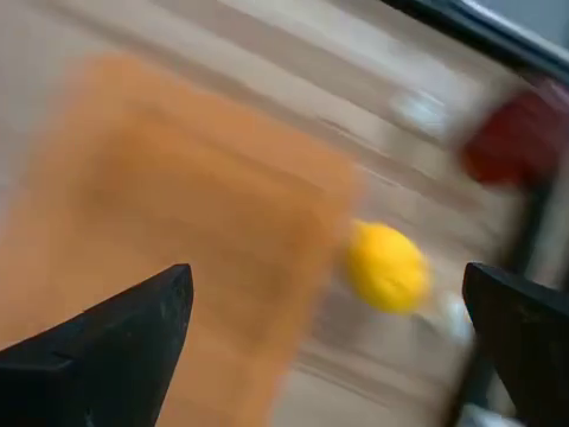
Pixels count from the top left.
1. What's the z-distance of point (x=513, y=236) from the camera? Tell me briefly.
The range from the camera to point (x=513, y=236) is 31.7 centimetres.
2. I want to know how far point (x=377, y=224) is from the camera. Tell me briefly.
From the lens, point (x=377, y=224) is about 27.9 centimetres away.
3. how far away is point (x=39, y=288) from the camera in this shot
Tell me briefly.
Looking through the camera, point (x=39, y=288) is about 27.8 centimetres away.
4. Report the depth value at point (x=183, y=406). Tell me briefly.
Relative to the camera, point (x=183, y=406) sits at a depth of 28.0 centimetres.
